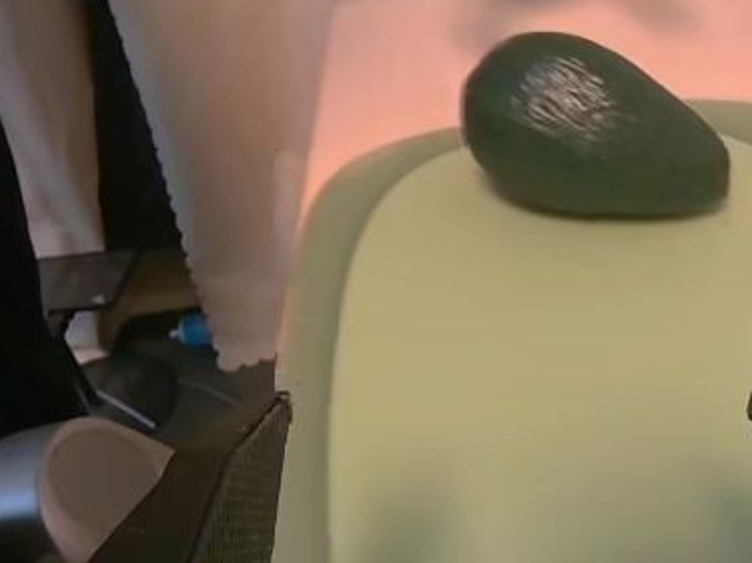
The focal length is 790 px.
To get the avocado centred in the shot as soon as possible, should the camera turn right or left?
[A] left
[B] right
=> B
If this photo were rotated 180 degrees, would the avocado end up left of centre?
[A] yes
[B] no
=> A
